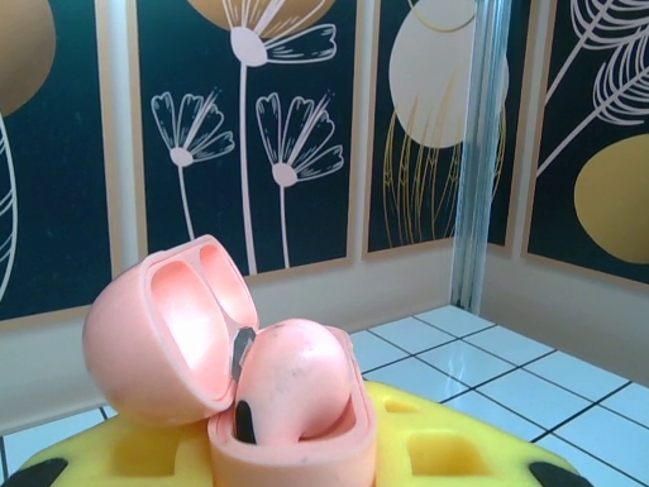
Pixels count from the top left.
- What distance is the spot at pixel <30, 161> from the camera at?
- 49.0 centimeters
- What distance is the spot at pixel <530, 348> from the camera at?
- 75.5 centimeters
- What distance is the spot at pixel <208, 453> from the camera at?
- 6.5 centimeters
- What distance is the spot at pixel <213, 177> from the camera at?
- 61.7 centimeters
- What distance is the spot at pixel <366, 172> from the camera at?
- 76.6 centimeters
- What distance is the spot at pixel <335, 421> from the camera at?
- 6.8 centimeters
